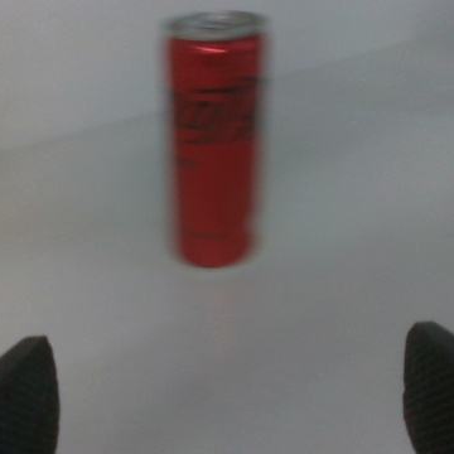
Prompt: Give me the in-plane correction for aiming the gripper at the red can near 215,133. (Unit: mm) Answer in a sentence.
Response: Shift 4 mm left and 9 mm up.

